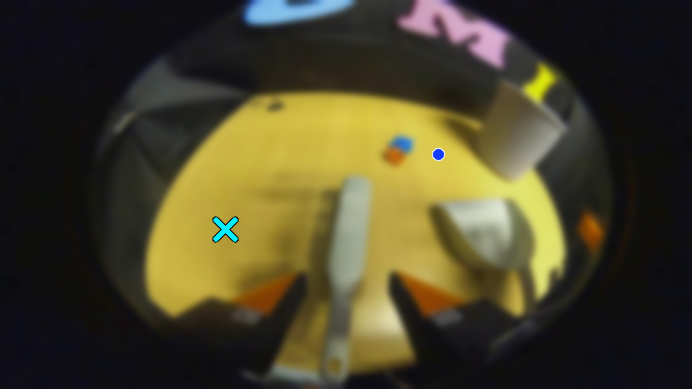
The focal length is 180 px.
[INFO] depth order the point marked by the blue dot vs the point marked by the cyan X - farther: the point marked by the blue dot
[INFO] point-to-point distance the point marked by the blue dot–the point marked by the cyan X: 40.9cm
